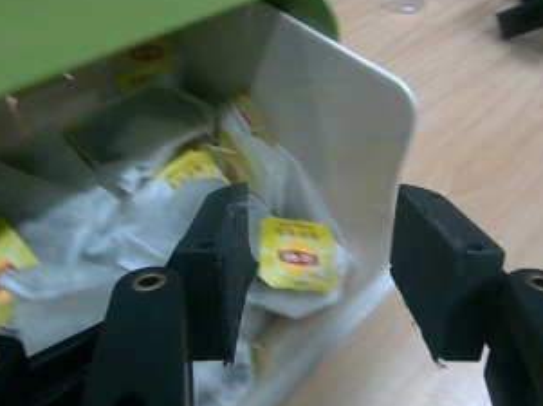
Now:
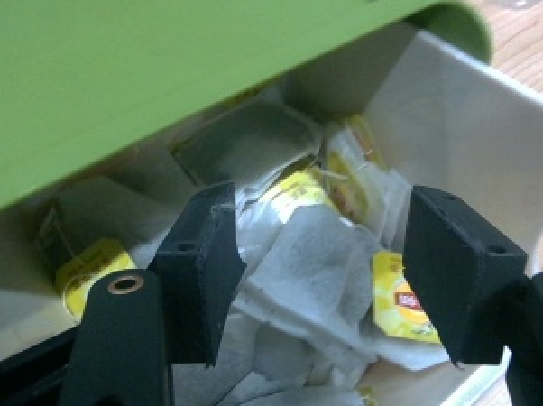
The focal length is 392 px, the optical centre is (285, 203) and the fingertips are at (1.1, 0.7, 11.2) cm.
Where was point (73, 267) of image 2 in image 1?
out of view
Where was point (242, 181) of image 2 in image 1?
[134, 159]
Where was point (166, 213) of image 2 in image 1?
[57, 191]
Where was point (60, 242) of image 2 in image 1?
out of view
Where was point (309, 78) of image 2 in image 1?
[199, 64]
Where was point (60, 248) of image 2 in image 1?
out of view
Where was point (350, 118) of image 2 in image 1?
[237, 98]
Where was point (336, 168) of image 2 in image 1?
[228, 145]
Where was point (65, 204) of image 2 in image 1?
out of view
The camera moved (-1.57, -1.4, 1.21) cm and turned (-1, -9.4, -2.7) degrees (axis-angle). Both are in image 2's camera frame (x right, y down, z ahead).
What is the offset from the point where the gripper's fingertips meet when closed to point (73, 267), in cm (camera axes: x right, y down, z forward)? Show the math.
In image 1: out of view, so can't triangulate
Estimated depth ~ 13.2 cm
Right of the camera = (x - centre x) * depth / focal length = (73 - 285) * 13.2 / 392 = -7.1 cm
Down from the camera = (y - centre y) * depth / focal length = (267 - 203) * 13.2 / 392 = 2.2 cm
From the fingertips = (right, down, depth) - fingertips = (-7.1, 2.2, 13.2) - (1.1, 0.7, 11.2) = (-8.2, 1.5, 2.0) cm
Is that point where the fingertips would close? no
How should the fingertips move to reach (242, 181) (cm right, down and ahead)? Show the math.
In image 1: (134, 159)
Lens distortion: small
Without the rotation = (134, 159) rotated by (1, 9.4, 2.7) degrees = (206, 149)
Parallax in x = 206 - 242 = -36 px
Pixels from centre = 206 - 285 = -79 px
Depth = (focal length * move right - pixels from centre * move ahead) / parallax = (392 * (-1.57) - (-79) * 1.21) / (-36) = (-615.44 - (-95.59)) / (-36) = -519.85 / (-36) = 14.4 cm
Right of the camera = (x - centre x) * depth / focal length = (242 - 285) * 14.4 / 392 = -1.6 cm
Down from the camera = (y - centre y) * depth / focal length = (181 - 203) * 14.4 / 392 = -0.8 cm
From the fingertips = (right, down, depth) - fingertips = (-1.6, -0.8, 14.4) - (1.1, 0.7, 11.2) = (-2.7, -1.5, 3.2) cm
Is that point where the fingertips would close? no
